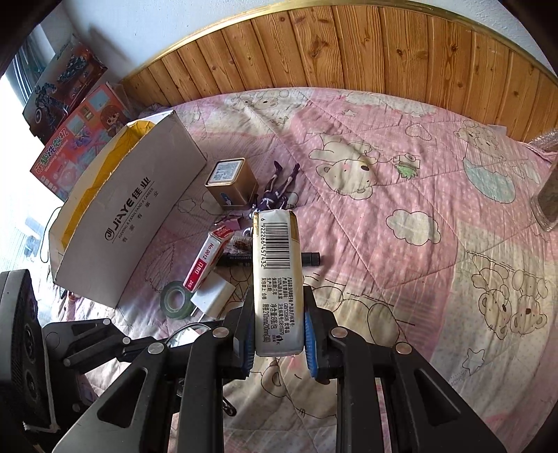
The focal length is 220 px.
[request] How far back from the lens is the white cardboard box at [121, 200]? No need to be exact. Answer in a sentence.
[reply] The depth is 230 mm.
[request] Before I do anything, I need to know how wide the gold tin is. No need to be exact. Tell me briefly.
[reply] Best guess: 59 mm.
